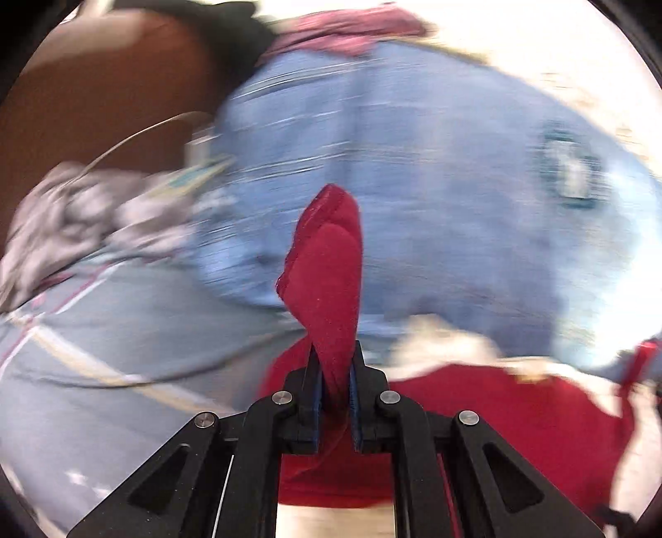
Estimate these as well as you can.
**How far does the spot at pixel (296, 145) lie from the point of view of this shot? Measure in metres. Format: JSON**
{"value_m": 0.359}

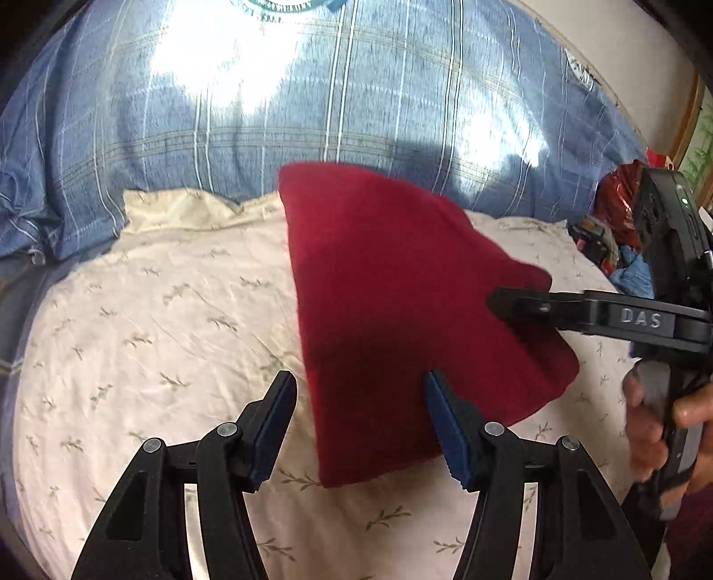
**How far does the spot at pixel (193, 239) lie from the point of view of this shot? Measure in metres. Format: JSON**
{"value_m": 0.227}

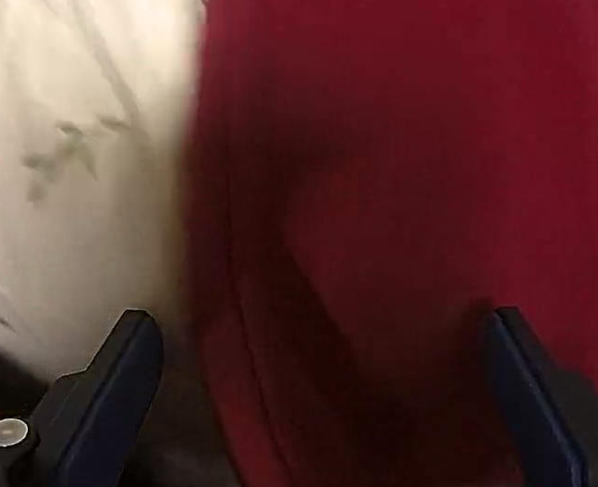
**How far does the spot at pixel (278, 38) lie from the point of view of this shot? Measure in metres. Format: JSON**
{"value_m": 0.149}

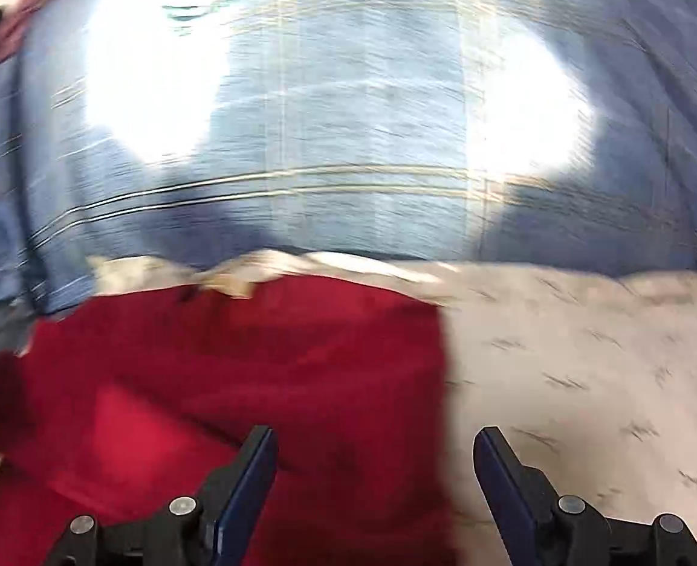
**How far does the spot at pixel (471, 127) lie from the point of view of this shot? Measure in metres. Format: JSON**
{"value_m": 0.254}

